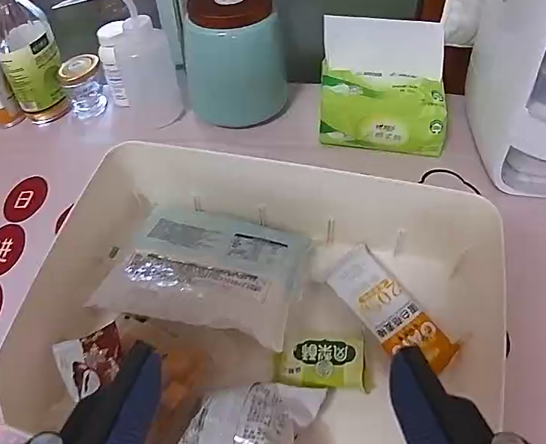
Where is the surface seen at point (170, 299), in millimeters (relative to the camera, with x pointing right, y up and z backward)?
(-70, -53, -306)

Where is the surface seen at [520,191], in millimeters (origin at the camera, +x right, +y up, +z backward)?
(249, 32, -415)

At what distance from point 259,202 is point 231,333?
11.7cm

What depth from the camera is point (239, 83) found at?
1.472 ft

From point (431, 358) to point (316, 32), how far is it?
40.2 cm

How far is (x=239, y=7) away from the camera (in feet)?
1.34

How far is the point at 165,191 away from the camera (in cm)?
39.8

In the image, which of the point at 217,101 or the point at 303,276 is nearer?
the point at 303,276

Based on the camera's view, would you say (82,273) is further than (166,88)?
No

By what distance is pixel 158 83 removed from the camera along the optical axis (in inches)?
18.56

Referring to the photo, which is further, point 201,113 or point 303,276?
point 201,113

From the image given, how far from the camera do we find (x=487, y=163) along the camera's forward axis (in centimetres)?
41.7

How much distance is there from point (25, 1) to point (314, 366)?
1.604 ft

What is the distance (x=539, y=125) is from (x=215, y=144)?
0.32m

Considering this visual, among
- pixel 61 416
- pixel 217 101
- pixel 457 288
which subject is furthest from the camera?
pixel 217 101

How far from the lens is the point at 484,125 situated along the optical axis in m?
0.42

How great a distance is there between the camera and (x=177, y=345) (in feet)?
0.99

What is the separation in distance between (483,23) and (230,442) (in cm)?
42.9

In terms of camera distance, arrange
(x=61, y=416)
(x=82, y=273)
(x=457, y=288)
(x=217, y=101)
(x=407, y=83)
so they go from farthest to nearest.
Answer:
(x=217, y=101) → (x=407, y=83) → (x=457, y=288) → (x=82, y=273) → (x=61, y=416)

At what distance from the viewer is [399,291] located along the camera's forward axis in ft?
1.12

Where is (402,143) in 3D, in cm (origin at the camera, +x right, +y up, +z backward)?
(13.0, 7.9, -44.2)

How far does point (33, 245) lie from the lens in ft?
1.35

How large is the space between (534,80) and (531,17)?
0.167 feet
